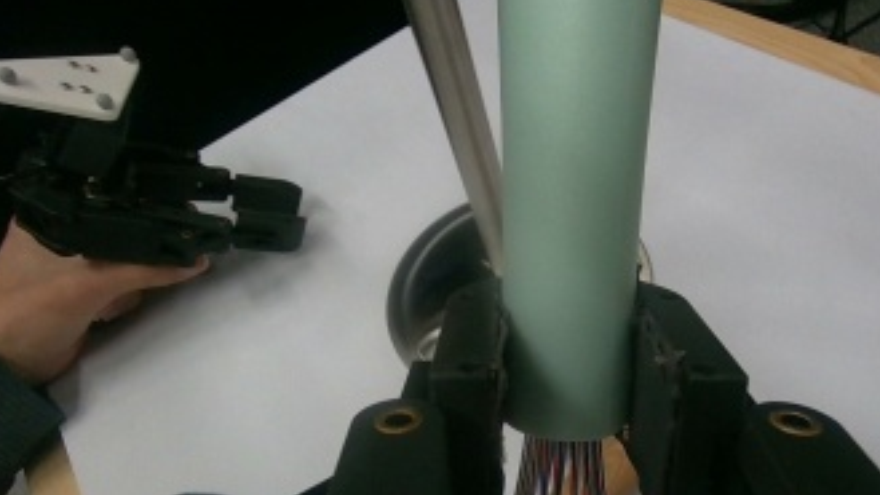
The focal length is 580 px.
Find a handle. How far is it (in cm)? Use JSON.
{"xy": [568, 185], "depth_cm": 8.5}
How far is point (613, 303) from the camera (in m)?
0.09
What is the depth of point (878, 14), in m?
1.38
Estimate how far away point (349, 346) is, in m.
0.33
